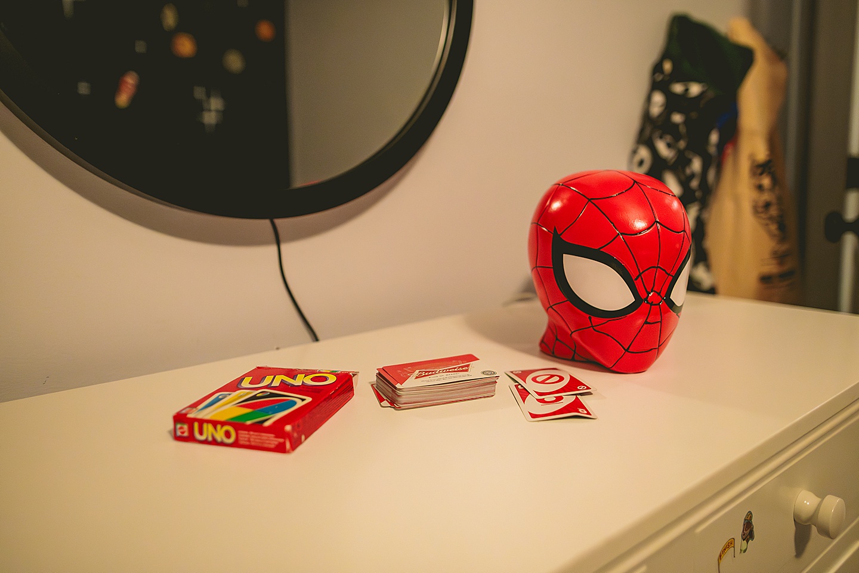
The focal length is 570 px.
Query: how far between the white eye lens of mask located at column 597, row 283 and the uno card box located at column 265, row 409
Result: 29.2 cm
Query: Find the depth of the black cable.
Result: 63.7 cm
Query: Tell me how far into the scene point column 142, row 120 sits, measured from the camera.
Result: 51.6 cm
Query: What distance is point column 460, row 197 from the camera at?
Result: 75.8 cm
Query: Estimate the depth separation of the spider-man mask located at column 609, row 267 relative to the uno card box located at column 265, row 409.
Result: 7.9 cm
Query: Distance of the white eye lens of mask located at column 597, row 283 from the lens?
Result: 49.6 cm
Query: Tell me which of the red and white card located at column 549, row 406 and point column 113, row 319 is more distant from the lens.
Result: point column 113, row 319
